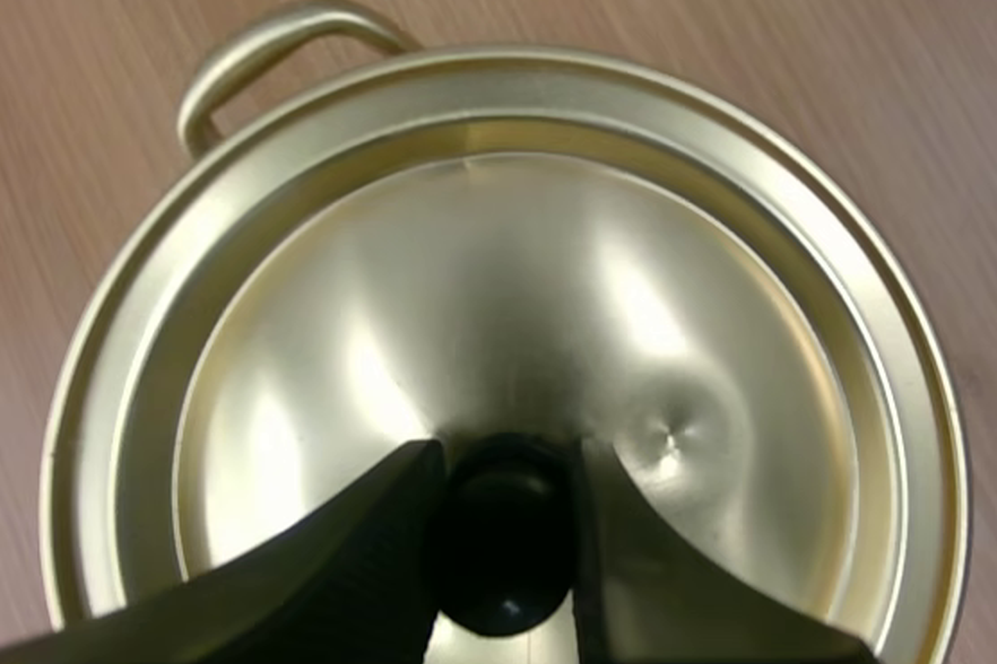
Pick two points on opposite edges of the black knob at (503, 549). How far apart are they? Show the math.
Real span ≈ 3.3 cm
Endpoints: (503, 436), (503, 636)
Span in pixels = 636 - 436 = 200 px
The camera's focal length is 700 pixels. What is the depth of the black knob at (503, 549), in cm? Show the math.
Distance = focal length · real span / span in pixels = 700 · 3.3 / 200 = 11.6 cm
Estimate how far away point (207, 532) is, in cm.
14.4
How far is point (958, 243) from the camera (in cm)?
20.3
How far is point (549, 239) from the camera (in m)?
0.15
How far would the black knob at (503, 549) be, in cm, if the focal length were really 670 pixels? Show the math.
Distance = focal length · real span / span in pixels = 670 · 3.3 / 200 = 11.1 cm
